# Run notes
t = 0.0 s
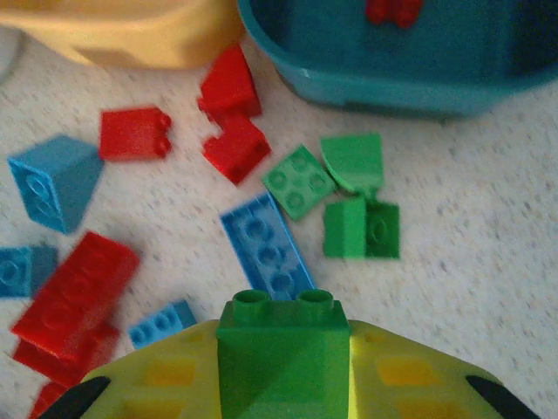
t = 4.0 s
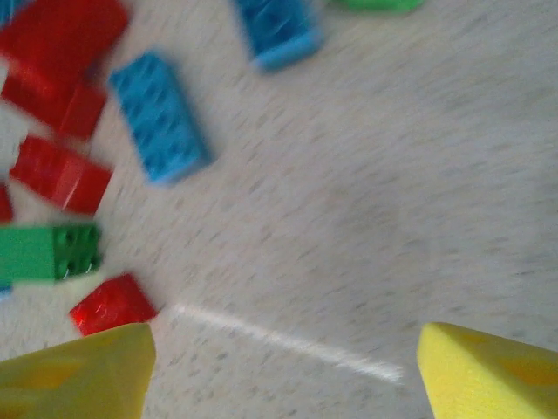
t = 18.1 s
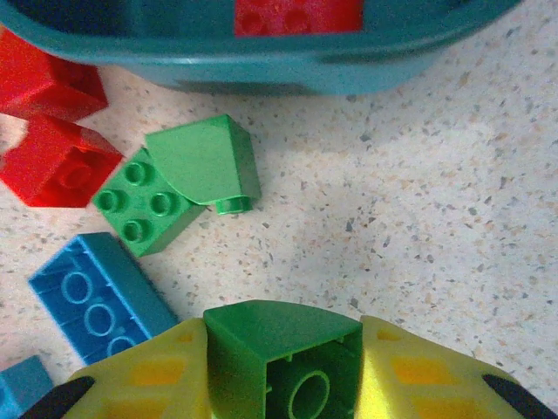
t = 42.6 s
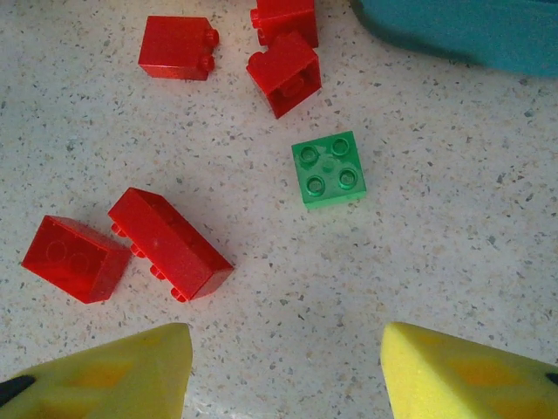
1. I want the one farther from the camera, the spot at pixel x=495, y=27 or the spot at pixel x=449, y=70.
the spot at pixel x=449, y=70
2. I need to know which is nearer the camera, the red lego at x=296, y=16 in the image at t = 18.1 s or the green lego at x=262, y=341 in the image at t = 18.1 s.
The green lego is in front.
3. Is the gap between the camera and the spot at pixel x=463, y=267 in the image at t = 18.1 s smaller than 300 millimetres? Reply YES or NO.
YES.
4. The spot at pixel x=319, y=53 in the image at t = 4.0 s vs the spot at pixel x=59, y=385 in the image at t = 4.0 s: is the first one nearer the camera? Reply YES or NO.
NO.
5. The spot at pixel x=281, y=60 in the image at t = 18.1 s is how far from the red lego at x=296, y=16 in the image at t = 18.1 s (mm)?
55 millimetres
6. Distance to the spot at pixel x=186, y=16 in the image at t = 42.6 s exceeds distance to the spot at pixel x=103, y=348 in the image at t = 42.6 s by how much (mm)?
123 millimetres.
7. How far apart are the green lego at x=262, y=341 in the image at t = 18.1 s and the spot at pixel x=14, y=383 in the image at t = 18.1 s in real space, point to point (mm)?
The distance is about 144 millimetres.
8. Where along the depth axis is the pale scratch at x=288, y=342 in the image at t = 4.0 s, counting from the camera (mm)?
It's roughly 182 millimetres from the lens.
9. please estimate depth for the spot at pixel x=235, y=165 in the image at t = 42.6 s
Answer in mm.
Looks like 198 millimetres.
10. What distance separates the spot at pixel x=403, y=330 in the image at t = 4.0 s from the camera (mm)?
168 millimetres from the camera.
